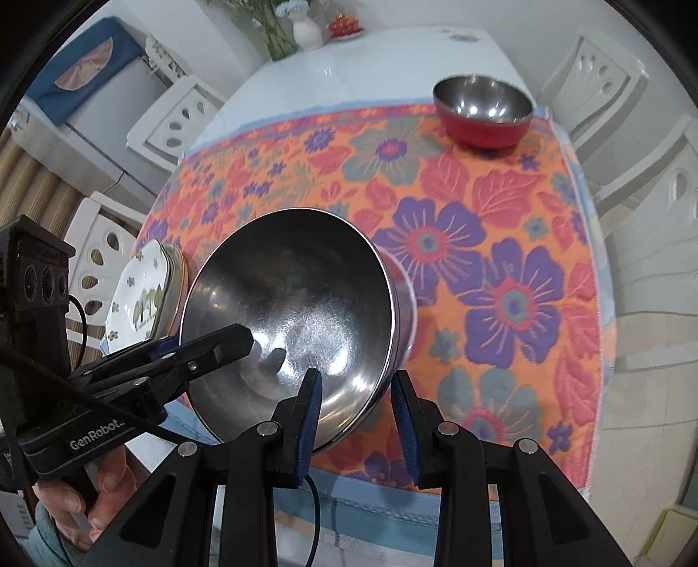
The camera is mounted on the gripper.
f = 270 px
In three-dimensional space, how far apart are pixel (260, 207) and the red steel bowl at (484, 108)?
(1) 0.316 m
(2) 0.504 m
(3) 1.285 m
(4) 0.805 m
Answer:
1
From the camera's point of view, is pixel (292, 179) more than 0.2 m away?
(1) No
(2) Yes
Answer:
2
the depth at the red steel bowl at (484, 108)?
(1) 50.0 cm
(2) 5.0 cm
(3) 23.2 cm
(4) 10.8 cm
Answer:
3
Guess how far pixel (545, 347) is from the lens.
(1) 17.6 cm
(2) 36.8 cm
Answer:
1
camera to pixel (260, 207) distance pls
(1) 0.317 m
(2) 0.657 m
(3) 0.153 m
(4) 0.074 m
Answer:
1
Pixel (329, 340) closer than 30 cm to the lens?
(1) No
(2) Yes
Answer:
2
